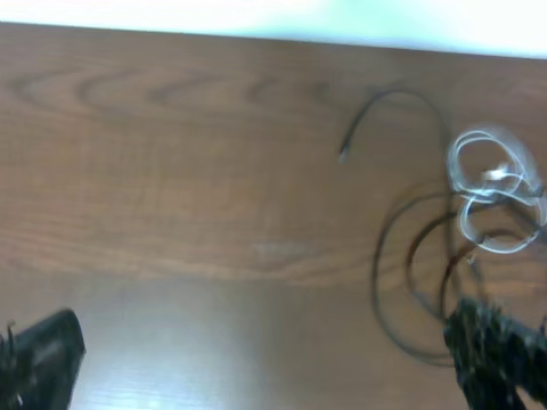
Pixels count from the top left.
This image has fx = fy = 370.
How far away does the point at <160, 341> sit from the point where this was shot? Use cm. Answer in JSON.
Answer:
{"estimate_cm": 44.7}
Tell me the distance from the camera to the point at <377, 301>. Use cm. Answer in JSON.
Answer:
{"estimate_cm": 48.1}
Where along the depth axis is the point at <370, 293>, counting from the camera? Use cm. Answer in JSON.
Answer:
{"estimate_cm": 48.2}
